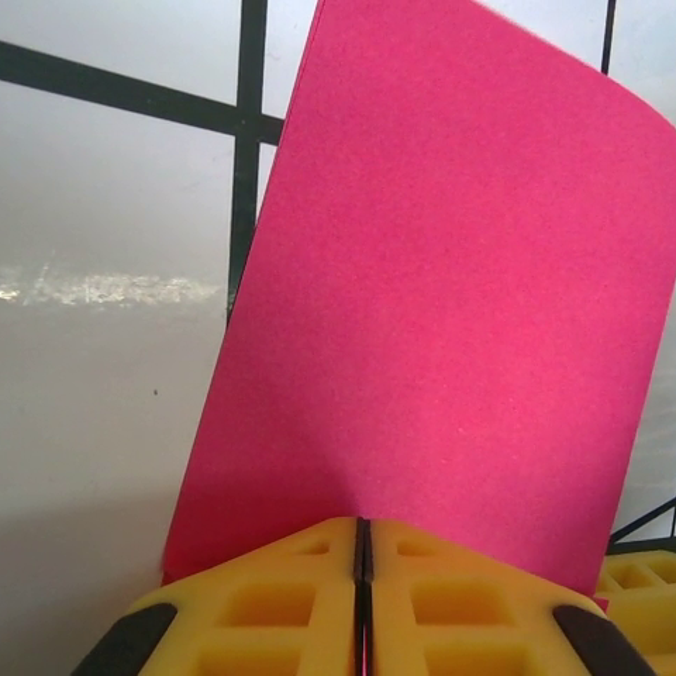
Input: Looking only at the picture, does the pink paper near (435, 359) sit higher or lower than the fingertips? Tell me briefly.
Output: In the picture, the pink paper near (435, 359) appears higher than the fingertips.
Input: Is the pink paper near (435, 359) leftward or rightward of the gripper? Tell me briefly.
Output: right
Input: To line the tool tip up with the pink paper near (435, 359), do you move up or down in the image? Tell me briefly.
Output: Up.
